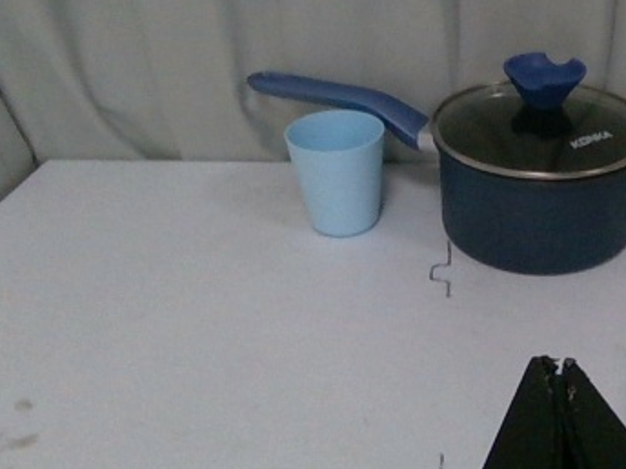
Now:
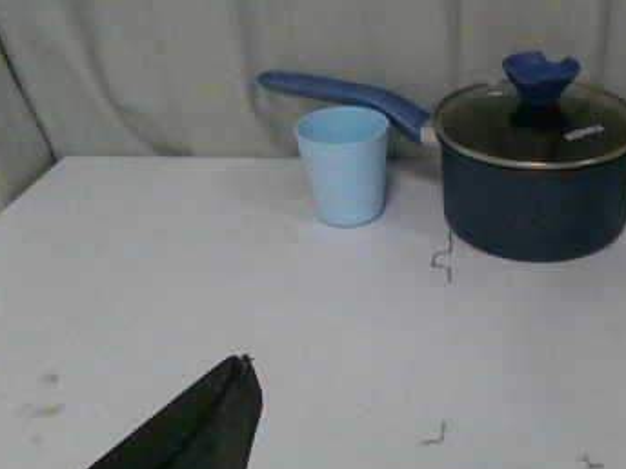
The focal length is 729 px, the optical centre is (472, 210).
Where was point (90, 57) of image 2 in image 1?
[70, 57]
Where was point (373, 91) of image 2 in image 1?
[368, 94]
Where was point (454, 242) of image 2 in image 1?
[453, 254]
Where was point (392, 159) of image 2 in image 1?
[388, 163]
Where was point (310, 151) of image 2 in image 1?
[301, 159]
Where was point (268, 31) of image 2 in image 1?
[257, 31]
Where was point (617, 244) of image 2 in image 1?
[624, 255]
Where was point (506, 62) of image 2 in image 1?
[508, 64]
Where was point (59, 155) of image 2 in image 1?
[41, 158]
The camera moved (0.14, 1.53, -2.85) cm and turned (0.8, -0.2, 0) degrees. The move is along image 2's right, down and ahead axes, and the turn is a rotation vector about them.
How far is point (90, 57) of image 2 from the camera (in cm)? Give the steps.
In image 1: (70, 57)
Lens distortion: small
Without the rotation = (70, 57) rotated by (-0.8, 0.2, 0) degrees = (74, 68)
Shift in x = 74 - 90 = -16 px
Pixels from centre = 74 - 472 = -398 px
Depth = (focal length * move right - pixels from centre * move ahead) / shift = (729 * 0.14 - (-398) * (-2.85)) / (-16) = (102.06 - 1134.3) / (-16) = -1032.24 / (-16) = 64.5 cm
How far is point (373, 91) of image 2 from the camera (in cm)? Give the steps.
In image 1: (368, 94)
Lens distortion: small
Without the rotation = (368, 94) rotated by (-0.8, 0.2, 0) degrees = (371, 104)
Shift in y = 104 - 91 = 13 px
Pixels from centre = 104 - 210 = -106 px
Depth = (focal length * move down - pixels from centre * move ahead) / shift = (729 * 1.53 - (-106) * (-2.85)) / 13 = (1115.37 - 302.1) / 13 = 813.27 / 13 = 62.6 cm
